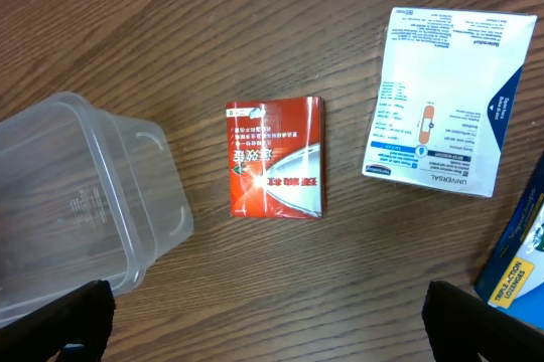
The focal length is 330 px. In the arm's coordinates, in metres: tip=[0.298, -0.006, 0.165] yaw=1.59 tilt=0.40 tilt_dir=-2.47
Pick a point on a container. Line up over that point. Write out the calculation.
Container: at (63, 175)
Going straight down, the gripper lands at: (315, 206)
Gap right in the image ≈ -0.259 m
Gap up in the image ≈ 0.011 m
Image right, in the arm's axes = (cos(yaw), sin(yaw)) = (cos(1.59), sin(1.59)) = (-0.019, 1.000)
Image up, in the arm's axes = (-sin(yaw), cos(yaw)) = (-1.000, -0.019)
Move = gap right · image right + gap up · image up = -0.259 · (-0.019, 1.000) + 0.011 · (-1.000, -0.019) = (-0.006, -0.259) m
Target = tip + move = (0.298, -0.006) + (-0.006, -0.259) = (0.292, -0.265) m
Distance to move = √((-0.006)² + (-0.259)²) = 0.259 m
Lined up before moving (within 0.02 m)? 0.259 ≥ 0.02, so no
